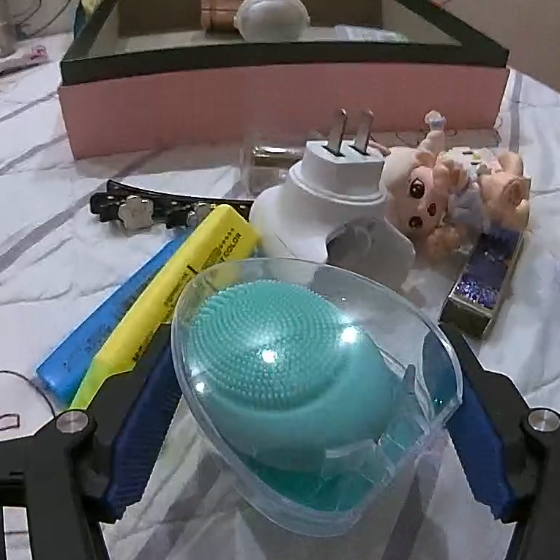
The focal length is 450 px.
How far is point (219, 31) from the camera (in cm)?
39.7
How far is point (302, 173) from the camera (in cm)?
16.0
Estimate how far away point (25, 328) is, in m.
0.145
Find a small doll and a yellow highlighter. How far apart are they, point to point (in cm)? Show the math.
Small doll: pixel (446, 196), depth ≈ 18.0 cm
Yellow highlighter: pixel (222, 236), depth ≈ 15.1 cm
Offset across the image ≈ 8.8 cm
Depth offset = 18.0 - 15.1 = 2.9 cm
Total distance = √(offset across the image² + depth offset²) = √(8.8² + 2.9²) = 9.3 cm
